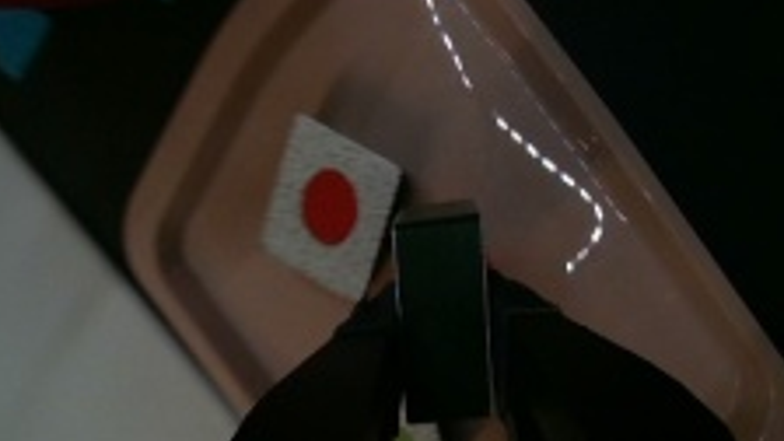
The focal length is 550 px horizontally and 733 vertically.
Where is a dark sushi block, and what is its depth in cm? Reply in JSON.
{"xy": [442, 351], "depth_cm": 11.2}
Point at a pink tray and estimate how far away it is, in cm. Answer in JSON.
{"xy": [631, 218], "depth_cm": 19.1}
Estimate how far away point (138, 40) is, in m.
0.20
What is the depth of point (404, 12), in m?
0.19
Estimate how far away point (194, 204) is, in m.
0.20
